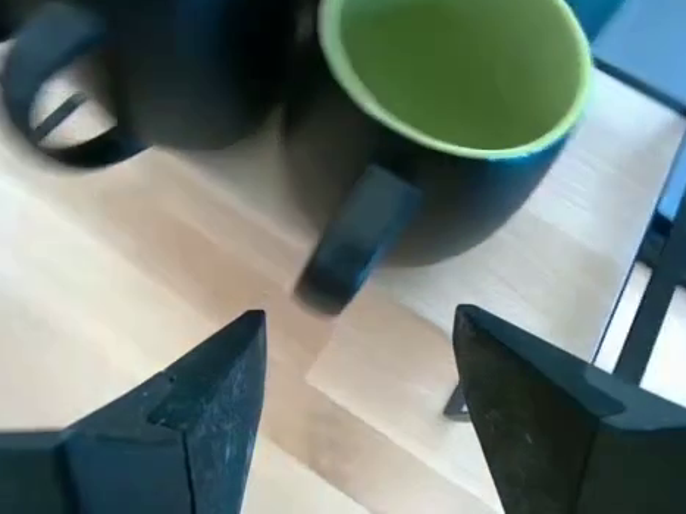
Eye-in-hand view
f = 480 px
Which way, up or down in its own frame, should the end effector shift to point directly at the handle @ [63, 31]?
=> up
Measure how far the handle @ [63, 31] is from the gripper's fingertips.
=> 0.128 metres
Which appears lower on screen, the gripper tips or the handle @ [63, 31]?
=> the gripper tips
